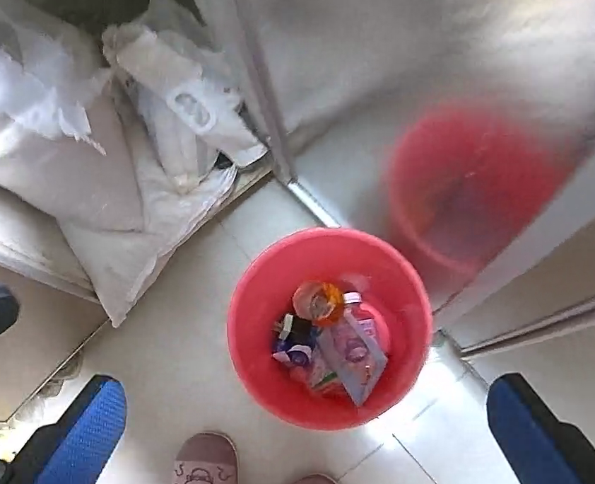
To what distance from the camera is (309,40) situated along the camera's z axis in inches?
10.80

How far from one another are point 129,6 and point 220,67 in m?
0.135

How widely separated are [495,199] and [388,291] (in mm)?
295

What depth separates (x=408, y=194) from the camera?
1.099ft

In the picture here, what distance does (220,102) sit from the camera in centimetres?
49.9

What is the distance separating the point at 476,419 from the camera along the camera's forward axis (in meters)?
0.570

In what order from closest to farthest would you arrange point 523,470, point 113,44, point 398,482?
1. point 523,470
2. point 113,44
3. point 398,482

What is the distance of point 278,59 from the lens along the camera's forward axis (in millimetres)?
342

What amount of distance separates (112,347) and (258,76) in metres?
0.534

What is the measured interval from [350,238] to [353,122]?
0.474 ft

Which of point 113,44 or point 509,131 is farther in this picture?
point 113,44

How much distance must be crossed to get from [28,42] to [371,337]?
53.9 cm

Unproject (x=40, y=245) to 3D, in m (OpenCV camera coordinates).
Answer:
(-0.328, 0.003, 0.470)

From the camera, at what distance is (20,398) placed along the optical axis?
60.7 centimetres

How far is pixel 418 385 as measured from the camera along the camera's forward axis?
1.963 ft

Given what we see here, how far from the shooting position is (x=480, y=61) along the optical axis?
15.7cm

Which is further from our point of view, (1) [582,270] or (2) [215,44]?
(2) [215,44]

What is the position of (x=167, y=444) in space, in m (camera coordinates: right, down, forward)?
(-0.220, 0.336, 0.628)

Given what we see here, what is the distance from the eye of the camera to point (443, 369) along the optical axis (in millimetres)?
598

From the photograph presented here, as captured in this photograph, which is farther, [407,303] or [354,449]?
[354,449]

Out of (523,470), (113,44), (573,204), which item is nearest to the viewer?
(523,470)

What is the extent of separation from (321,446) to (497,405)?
1.892 ft

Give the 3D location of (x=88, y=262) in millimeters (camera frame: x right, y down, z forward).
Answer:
(-297, 28, 551)
